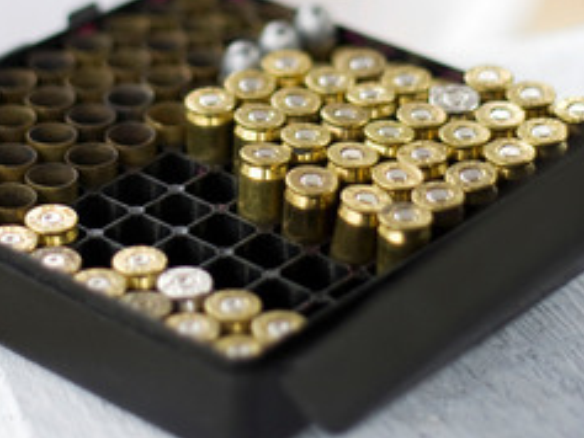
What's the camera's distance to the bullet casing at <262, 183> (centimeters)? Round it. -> 61 cm
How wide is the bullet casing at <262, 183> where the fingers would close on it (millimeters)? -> 10 mm
